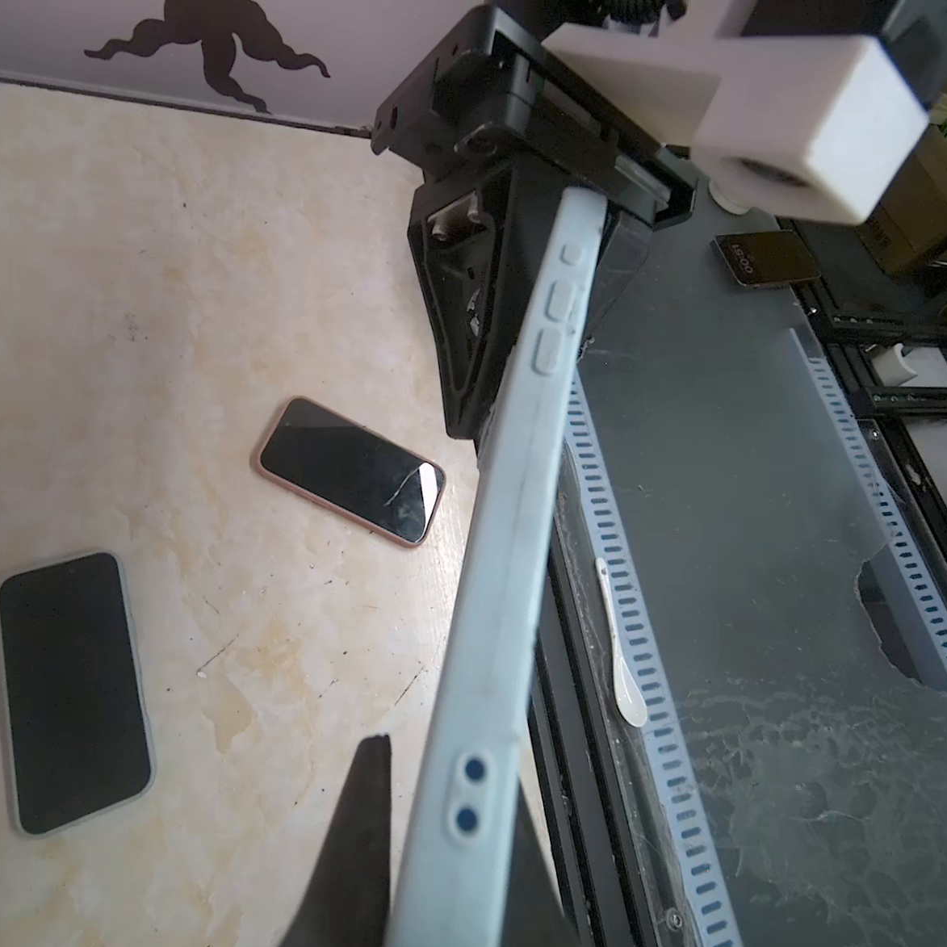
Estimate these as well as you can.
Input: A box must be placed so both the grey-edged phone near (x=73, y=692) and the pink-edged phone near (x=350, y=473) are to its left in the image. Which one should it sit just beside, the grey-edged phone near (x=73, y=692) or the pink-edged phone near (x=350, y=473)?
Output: the pink-edged phone
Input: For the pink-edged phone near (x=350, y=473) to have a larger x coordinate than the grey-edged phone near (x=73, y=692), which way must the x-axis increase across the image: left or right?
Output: right
